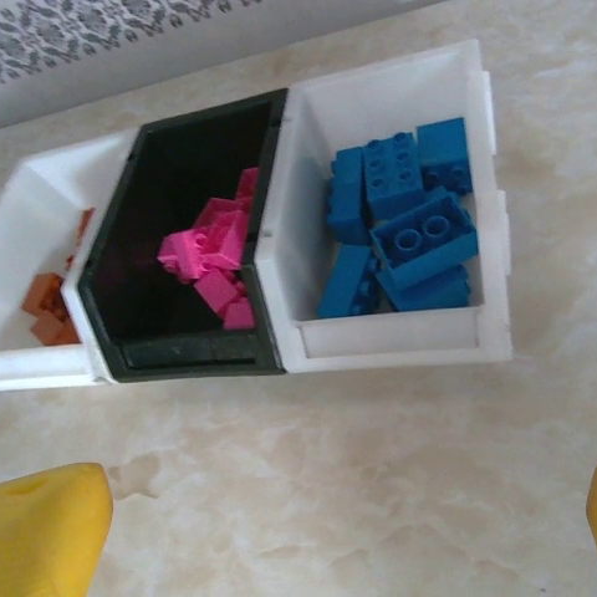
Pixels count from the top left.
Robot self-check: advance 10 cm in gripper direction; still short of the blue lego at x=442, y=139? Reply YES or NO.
YES
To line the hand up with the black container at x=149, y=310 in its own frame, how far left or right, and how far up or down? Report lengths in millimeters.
Left: 134 mm, down: 76 mm
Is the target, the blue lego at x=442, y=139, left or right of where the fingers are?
Right
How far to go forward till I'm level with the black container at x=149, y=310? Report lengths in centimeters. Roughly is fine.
Roughly 23 cm
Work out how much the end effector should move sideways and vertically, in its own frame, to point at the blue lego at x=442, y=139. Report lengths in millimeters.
Right: 61 mm, up: 31 mm
